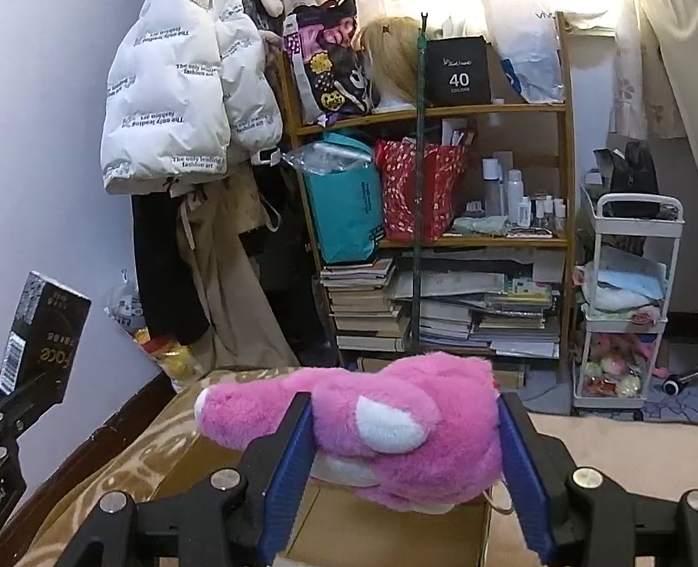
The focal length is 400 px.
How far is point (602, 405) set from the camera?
83.5 centimetres

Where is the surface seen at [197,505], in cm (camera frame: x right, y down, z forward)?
(-3.1, 4.2, 6.6)

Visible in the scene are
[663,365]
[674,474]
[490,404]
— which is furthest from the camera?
[663,365]

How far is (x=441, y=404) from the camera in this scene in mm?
98

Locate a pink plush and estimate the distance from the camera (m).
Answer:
[403, 426], 0.093 m

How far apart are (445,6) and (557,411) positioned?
3.626 ft

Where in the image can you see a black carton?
(46, 341)

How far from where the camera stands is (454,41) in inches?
29.98

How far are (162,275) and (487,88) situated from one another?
0.934 metres

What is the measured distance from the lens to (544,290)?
0.953m

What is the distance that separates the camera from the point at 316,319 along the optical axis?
123.2 centimetres

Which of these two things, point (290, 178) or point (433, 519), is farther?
point (290, 178)

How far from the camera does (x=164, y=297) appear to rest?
40.43 inches

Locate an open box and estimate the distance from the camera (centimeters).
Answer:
(383, 542), 30.2 centimeters

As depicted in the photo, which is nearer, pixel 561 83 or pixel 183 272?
pixel 561 83

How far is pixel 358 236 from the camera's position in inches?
39.38

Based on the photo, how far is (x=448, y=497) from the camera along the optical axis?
9.5cm

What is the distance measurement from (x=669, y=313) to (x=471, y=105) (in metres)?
0.942

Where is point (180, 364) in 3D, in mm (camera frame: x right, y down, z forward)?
(-523, 239, 1135)

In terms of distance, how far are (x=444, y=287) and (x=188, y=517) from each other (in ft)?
3.310
